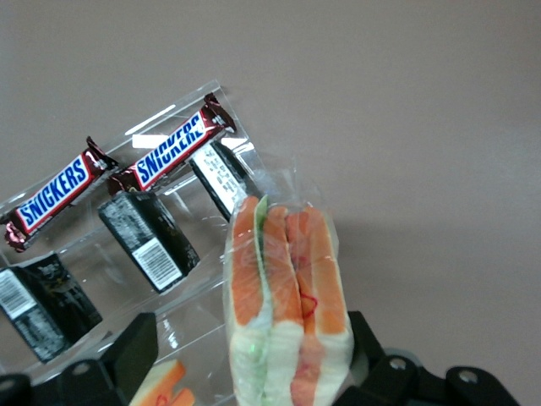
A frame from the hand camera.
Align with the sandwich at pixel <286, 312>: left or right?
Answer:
Right.
